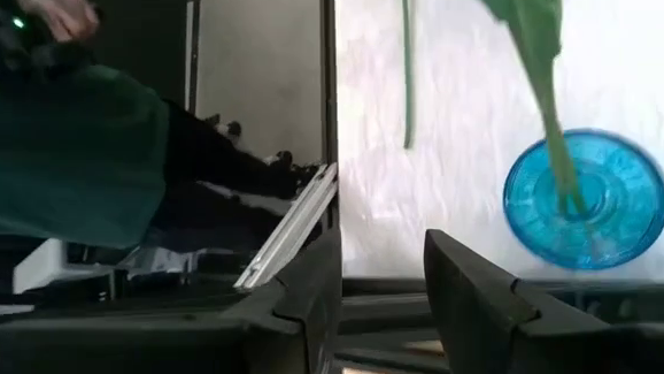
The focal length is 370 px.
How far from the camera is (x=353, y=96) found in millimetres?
372

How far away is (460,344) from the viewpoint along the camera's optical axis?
0.262 ft

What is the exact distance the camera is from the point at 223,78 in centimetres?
184.8

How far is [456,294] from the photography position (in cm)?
8.1

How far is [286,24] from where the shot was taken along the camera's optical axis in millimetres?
1603

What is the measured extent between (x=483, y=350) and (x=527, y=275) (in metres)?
0.22

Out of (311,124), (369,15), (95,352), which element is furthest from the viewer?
(311,124)

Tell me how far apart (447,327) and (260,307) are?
0.05m

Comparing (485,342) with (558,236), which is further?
(558,236)

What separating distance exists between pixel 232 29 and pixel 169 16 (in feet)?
0.99

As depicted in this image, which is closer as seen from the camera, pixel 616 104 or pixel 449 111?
pixel 616 104

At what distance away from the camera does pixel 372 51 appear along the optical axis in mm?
364

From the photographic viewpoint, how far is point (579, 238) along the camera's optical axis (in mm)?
176

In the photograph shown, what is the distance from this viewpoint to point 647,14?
22.9 cm

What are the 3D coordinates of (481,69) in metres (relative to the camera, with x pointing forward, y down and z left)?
(0.294, -0.094, -0.121)

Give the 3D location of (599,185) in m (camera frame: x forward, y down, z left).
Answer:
(0.170, -0.001, -0.126)

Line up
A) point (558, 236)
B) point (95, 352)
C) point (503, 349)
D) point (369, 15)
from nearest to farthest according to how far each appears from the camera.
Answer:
point (95, 352), point (503, 349), point (558, 236), point (369, 15)

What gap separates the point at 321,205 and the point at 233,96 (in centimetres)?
157.7

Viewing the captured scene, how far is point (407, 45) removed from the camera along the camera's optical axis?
340 millimetres

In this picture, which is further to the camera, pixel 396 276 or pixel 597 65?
pixel 396 276

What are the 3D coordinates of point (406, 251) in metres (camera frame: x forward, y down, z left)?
(0.315, 0.054, -0.063)

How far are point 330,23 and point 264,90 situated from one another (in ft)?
4.21

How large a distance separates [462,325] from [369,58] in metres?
0.33
